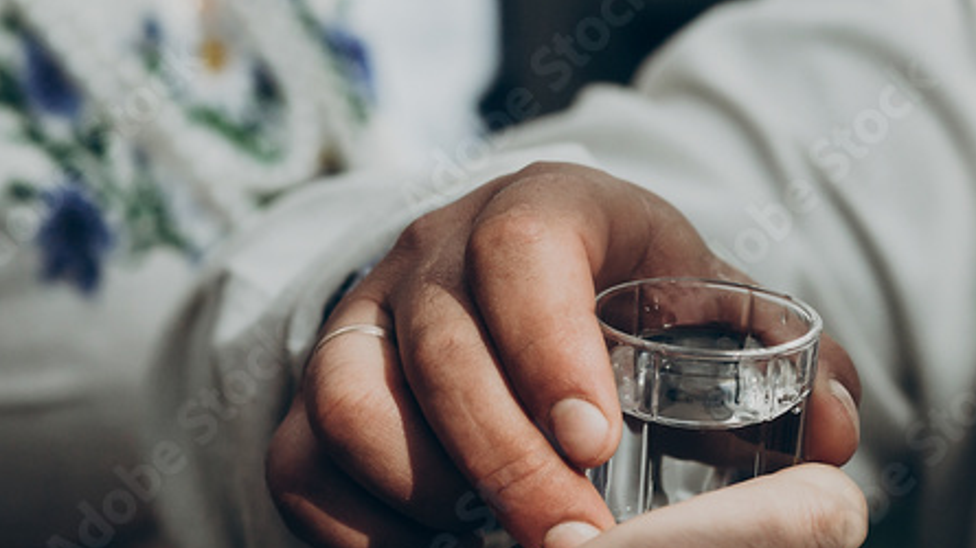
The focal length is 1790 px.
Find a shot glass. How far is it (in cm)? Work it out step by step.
Position in the image: (702, 386)
Edges: (621, 520), (757, 290)
Apparent span = √((757 − 621)² + (520 − 290)²) = 267 px
Real span ≈ 5.6 cm
Distance from the camera = focal length × real span / apparent span = 1790 × 5.6 / 267 = 37.5 cm
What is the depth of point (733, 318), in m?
0.378
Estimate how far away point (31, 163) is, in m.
0.527
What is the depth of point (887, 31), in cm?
50.8
